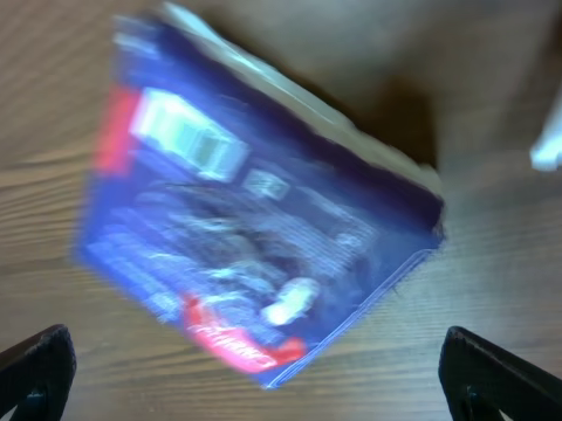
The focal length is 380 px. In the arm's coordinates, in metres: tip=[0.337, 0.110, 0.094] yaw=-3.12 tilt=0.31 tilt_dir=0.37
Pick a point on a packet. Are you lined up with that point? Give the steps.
Packet: pixel (262, 218)
Spot straight below the gripper: (294, 241)
Offset right in the image: about -0.013 m
Offset up in the image: about 0.006 m
Image right, in the arm's axes = (cos(yaw), sin(yaw)) = (cos(-3.12), sin(-3.12)) = (-1.000, -0.022)
Image up, in the arm's axes = (-sin(yaw), cos(yaw)) = (0.022, -1.000)
Move = offset right * image right + offset up * image up = -0.013 * (-1.000, -0.022) + 0.006 * (0.022, -1.000) = (0.013, -0.006) m
Target = tip + move = (0.337, 0.110) + (0.013, -0.006) = (0.350, 0.104) m
Distance to move = sqrt(0.013^2 + (-0.006)^2) = 0.014 m
Lined up (within 0.02 m)? 0.014 < 0.02, so yes
